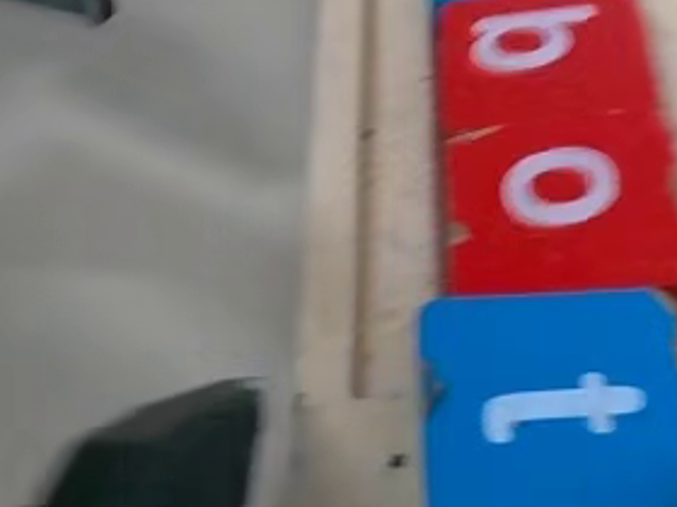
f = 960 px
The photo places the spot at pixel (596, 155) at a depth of 0.119 m.
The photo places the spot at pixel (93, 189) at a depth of 0.155 m.
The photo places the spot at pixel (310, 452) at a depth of 0.109 m.
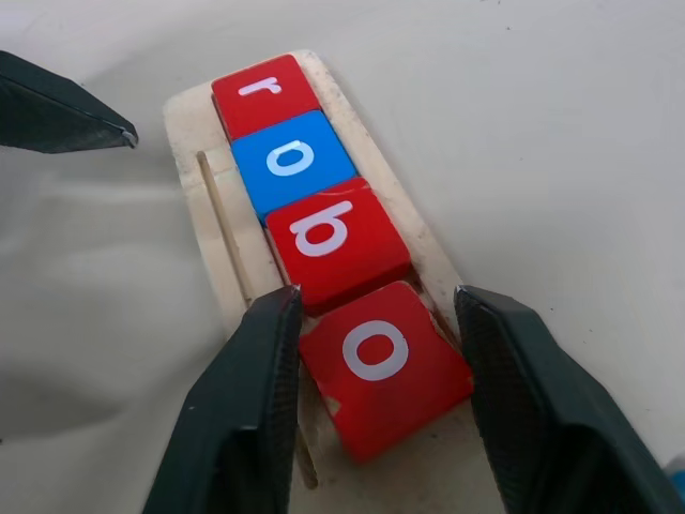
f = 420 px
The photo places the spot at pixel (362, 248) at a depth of 0.106 m.
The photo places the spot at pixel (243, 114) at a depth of 0.136 m.
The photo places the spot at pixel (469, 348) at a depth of 0.092 m.
